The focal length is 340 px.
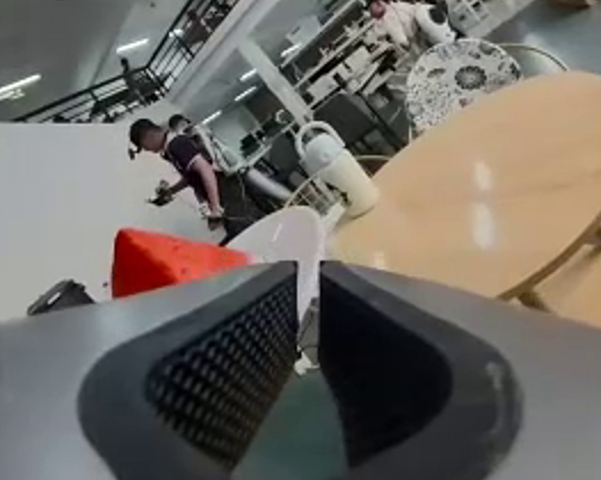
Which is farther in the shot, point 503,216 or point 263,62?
point 263,62

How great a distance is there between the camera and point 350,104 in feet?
7.750

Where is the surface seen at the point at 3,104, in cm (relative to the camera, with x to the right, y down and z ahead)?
(-529.7, -188.3, 469.7)

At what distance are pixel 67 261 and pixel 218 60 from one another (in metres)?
3.619

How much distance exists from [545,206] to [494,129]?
263mm

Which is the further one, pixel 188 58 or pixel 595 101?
pixel 188 58

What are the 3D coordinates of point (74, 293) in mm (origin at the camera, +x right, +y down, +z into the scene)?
(-1811, 553, 2703)

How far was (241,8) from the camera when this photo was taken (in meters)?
4.047

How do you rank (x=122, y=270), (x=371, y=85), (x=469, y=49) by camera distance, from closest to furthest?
(x=122, y=270) < (x=469, y=49) < (x=371, y=85)

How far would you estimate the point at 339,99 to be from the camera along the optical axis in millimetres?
2359

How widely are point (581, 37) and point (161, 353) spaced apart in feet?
10.100

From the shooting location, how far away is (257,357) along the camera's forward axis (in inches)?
4.22

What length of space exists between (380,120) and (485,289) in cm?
233.5

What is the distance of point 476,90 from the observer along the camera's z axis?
953 millimetres

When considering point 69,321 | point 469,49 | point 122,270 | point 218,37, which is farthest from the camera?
point 218,37

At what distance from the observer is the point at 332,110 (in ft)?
7.910

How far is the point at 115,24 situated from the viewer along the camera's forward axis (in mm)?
4865

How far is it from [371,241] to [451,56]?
749 mm

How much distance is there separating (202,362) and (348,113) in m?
2.523

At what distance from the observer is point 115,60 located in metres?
5.559

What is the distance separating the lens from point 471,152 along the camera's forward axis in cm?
56.6

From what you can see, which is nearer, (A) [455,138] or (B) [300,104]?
(A) [455,138]

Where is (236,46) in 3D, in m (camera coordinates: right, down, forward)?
(-0.996, -2.809, 4.544)
